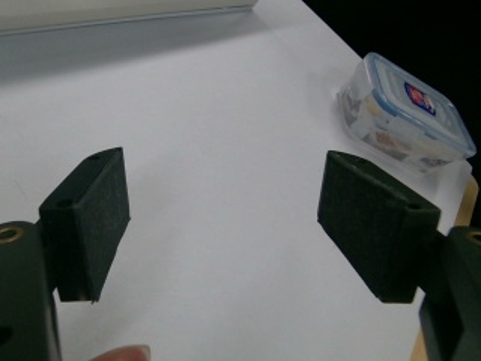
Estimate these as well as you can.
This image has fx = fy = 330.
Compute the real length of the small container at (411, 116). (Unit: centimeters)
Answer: About 13.3 centimetres.
